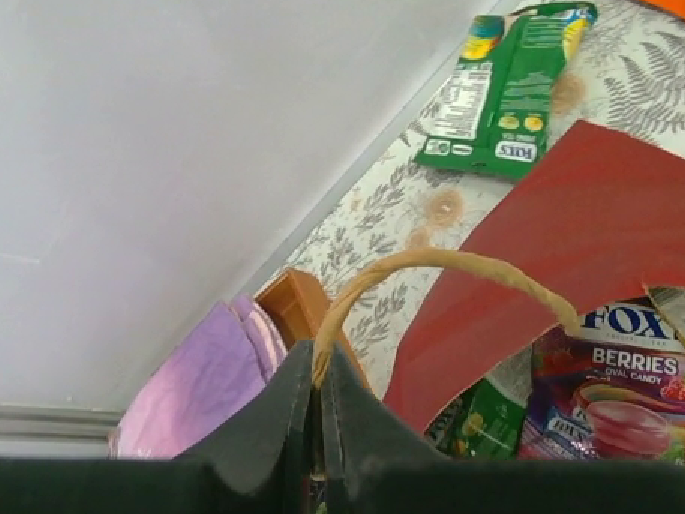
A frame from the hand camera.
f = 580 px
is the spot at (201, 30) further away than 300 millimetres from cam
A: Yes
B: No
Answer: A
Which of the spot at (123, 170) and the spot at (23, 8) is the camera farther from?
A: the spot at (123, 170)
B: the spot at (23, 8)
Answer: A
Which one is closer up, the spot at (3, 252) or the spot at (330, 219)?
A: the spot at (330, 219)
B: the spot at (3, 252)
Answer: B
Estimate the camera's range to the spot at (406, 170).
A: 202 millimetres
B: 617 millimetres
C: 353 millimetres
Answer: B
What distance separates the spot at (228, 135) from the camera?
A: 314 millimetres
B: 94 millimetres
C: 172 millimetres
D: 574 millimetres
Answer: D
What distance is there between the spot at (3, 252) and the spot at (228, 135)?
A: 1373 millimetres
B: 240 millimetres
C: 429 millimetres
D: 767 millimetres
Answer: B
